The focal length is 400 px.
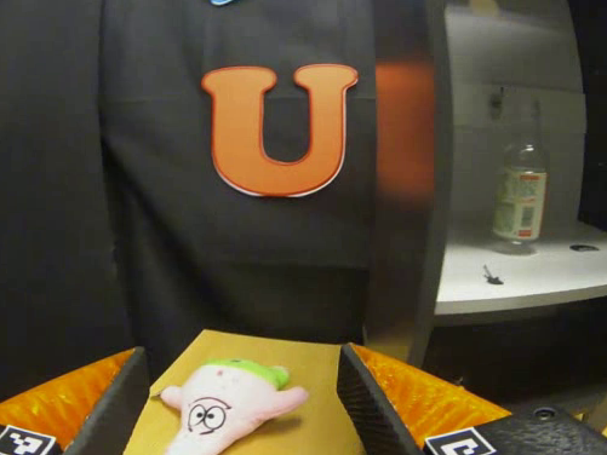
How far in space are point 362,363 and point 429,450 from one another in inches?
2.50

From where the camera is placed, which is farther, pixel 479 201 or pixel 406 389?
pixel 479 201

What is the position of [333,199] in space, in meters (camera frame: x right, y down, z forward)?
(0.058, -0.060, 0.727)

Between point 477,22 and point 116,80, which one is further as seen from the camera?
point 116,80

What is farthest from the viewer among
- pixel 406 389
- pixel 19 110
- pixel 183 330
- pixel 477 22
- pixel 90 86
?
pixel 183 330

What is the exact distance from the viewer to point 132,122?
0.721m

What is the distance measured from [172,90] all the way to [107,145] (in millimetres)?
199

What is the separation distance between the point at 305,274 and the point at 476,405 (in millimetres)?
668

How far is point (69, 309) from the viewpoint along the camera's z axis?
2.290 feet

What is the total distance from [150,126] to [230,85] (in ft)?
0.643

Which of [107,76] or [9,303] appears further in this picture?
[107,76]

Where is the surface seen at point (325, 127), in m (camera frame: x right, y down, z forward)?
(0.044, -0.213, 0.703)

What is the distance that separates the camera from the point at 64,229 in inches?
26.37

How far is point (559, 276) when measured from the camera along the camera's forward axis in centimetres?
31.0

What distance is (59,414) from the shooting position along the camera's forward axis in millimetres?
87

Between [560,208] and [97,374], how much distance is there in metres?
0.638

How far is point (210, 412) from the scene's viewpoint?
0.441m

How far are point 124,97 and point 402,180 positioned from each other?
0.649 metres

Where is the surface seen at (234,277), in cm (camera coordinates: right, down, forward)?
(-14.3, 12.2, 79.2)

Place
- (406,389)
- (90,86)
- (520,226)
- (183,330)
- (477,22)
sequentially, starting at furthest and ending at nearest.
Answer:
(183,330) > (90,86) > (477,22) > (520,226) > (406,389)

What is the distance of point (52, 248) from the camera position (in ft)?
2.135

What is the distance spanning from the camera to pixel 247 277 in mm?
789

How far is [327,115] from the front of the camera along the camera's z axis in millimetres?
698
